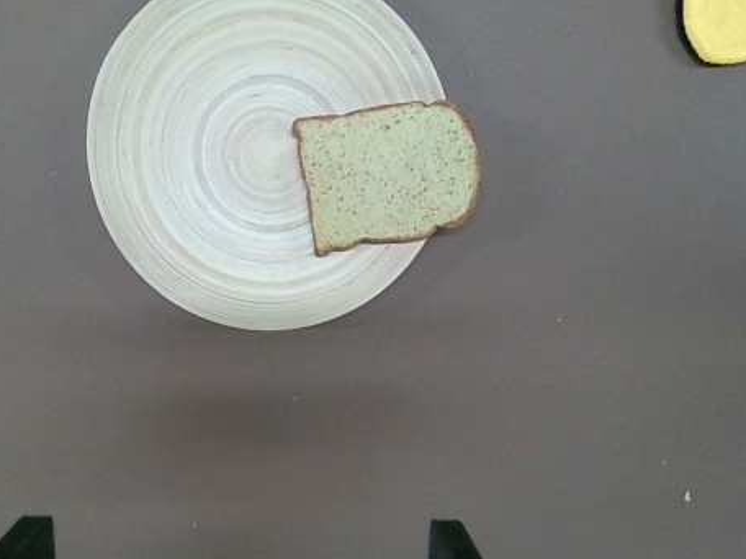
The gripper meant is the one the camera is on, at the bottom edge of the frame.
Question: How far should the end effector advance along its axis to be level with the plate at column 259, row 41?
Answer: Approximately 37.5 cm

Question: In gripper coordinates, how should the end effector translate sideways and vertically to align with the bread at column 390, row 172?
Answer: Right by 9.4 cm; up by 12.8 cm

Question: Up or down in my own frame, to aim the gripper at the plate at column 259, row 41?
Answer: Up

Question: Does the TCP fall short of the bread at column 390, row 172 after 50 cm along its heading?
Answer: No

